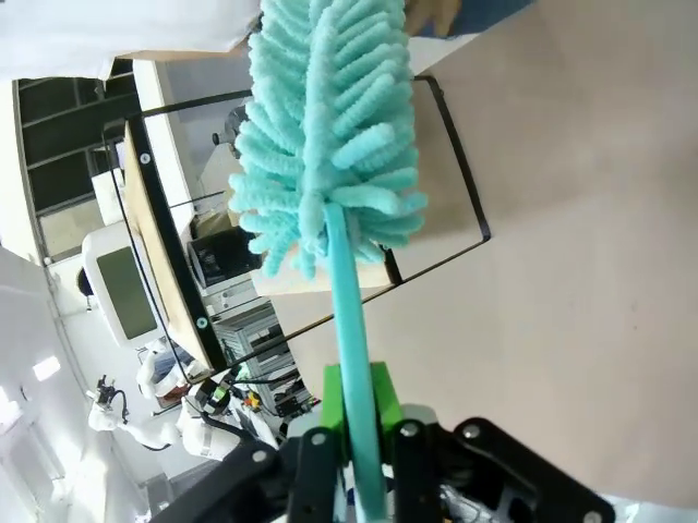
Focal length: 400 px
camera range to pixel x=644, y=410 (m) ... 0.326
measured depth of pixel x=506, y=470 (m) ... 0.083
pixel x=64, y=221 minus pixel x=582, y=88 depth (m) ... 3.923
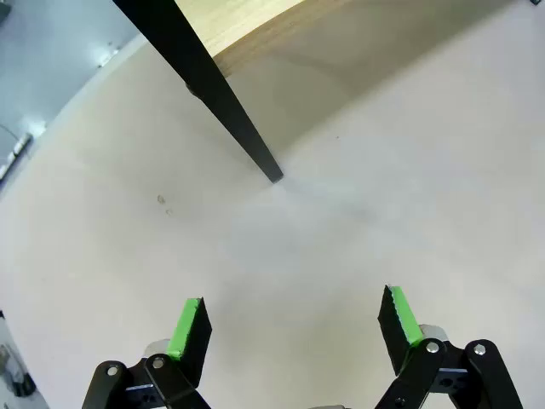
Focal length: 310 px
camera range to pixel x=424, y=60 (m) ... 0.240
measured depth of pixel x=344, y=315 (m) ... 0.231
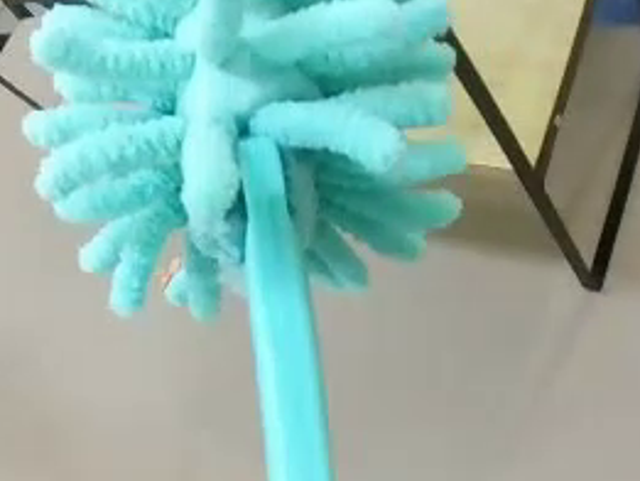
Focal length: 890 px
camera range to pixel x=543, y=310 (m) ... 0.598
measured depth of pixel x=513, y=415 (m) ... 0.577
